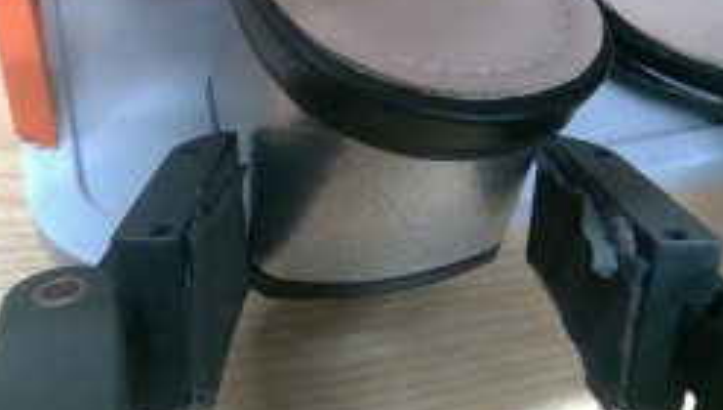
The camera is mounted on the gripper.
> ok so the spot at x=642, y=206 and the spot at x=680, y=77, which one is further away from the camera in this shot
The spot at x=680, y=77, I'd say.
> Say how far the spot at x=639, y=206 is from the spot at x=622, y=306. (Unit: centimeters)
About 1.3 cm.
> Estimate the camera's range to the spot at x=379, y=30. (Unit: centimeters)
It's 7.3 cm away.
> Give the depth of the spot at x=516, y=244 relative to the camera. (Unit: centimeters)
That's 13.8 cm.
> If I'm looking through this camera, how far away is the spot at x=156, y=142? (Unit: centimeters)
I'd estimate 12.5 cm.
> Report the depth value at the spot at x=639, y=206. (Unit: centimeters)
Somewhere near 8.2 cm.
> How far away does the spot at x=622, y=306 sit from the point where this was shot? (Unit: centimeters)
Approximately 7.9 cm.
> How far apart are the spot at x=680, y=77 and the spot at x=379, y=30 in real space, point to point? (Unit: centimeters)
roughly 11.5 cm
